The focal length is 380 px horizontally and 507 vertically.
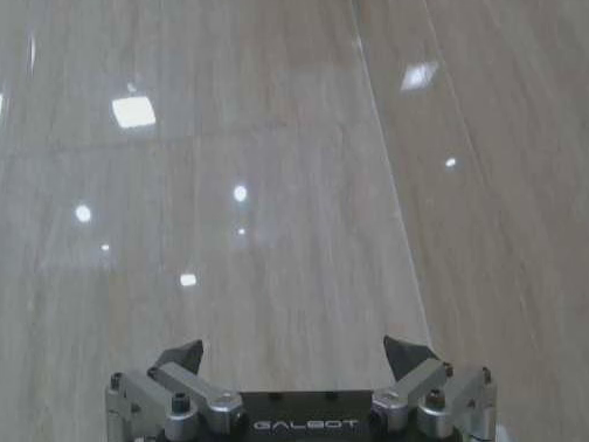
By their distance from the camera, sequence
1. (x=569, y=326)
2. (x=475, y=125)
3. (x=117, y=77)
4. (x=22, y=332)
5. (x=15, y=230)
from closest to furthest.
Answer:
(x=569, y=326) < (x=475, y=125) < (x=22, y=332) < (x=15, y=230) < (x=117, y=77)

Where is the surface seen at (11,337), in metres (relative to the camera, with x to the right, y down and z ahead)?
(-0.485, 0.149, 0.615)

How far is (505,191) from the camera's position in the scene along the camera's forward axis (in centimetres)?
47.3

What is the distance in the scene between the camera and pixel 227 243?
717 mm

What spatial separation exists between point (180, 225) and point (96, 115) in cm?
26.2

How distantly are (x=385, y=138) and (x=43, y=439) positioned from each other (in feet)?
2.46

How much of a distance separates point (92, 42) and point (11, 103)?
193 millimetres

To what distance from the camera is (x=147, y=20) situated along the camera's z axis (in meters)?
0.86

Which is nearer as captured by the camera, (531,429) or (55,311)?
(531,429)

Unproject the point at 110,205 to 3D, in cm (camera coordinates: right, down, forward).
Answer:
(-36.1, -2.3, 72.7)

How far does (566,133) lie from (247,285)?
1.620 feet

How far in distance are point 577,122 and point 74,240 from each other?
0.77 meters

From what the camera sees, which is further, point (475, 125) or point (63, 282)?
point (63, 282)

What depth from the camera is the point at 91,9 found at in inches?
33.60

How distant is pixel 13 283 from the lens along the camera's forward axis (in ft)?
2.14

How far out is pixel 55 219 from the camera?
70.5 cm

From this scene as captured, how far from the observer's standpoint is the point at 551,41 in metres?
0.39

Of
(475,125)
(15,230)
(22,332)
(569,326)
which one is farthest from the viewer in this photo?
(15,230)

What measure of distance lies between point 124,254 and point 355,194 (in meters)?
0.46

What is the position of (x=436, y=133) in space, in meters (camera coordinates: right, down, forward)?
(0.231, -0.105, 0.622)

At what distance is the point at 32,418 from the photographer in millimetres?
570

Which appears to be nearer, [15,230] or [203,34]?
[15,230]

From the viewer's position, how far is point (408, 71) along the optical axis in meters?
0.70
